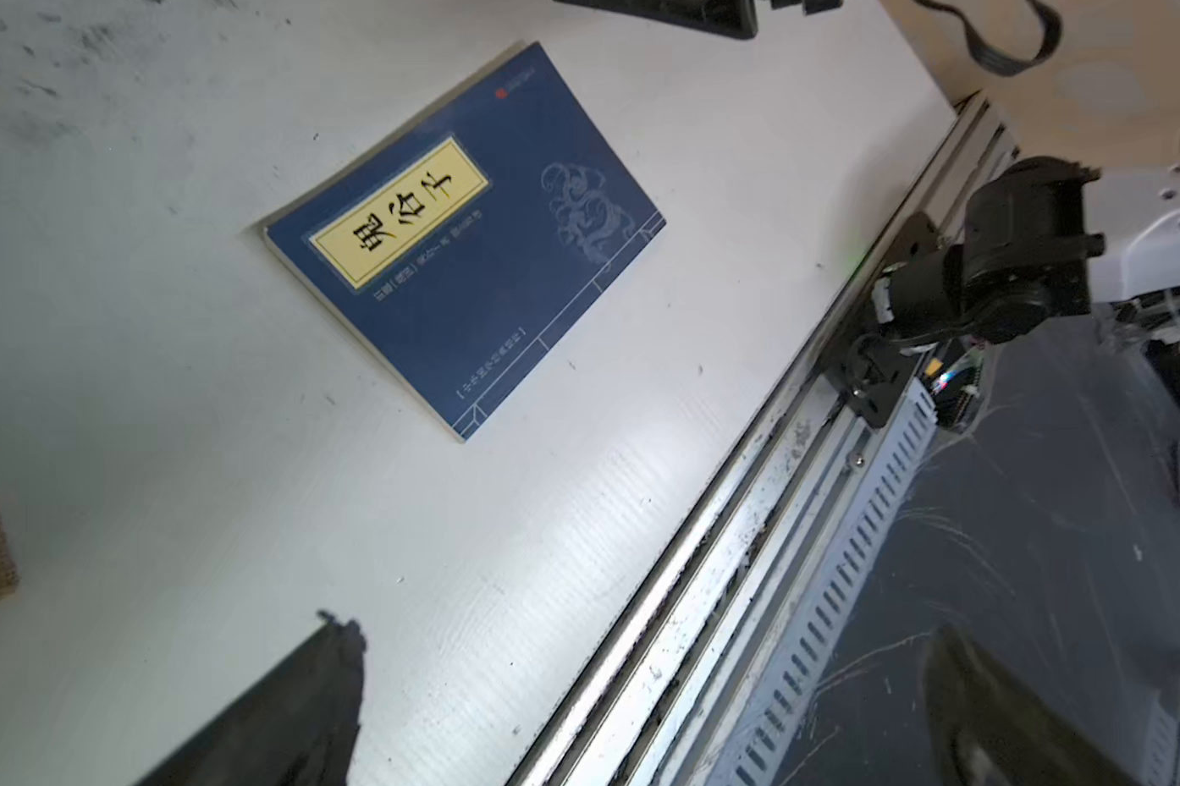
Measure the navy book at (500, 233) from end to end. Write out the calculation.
Actual span ≈ 18.4 cm
Opposite edges: (358, 336), (614, 153)
Span in pixels = √((614 − 358)² + (336 − 153)²) = 315 px
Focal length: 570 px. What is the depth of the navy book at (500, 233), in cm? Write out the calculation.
Depth = focal length × actual span / span in pixels = 570 × 18.4 / 315 = 33.3 cm
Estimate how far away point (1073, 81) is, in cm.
55.8
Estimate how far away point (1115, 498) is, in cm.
54.8
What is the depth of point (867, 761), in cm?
35.5
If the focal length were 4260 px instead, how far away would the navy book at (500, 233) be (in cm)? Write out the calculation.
Depth = focal length × actual span / span in pixels = 4260 × 18.4 / 315 = 248.8 cm
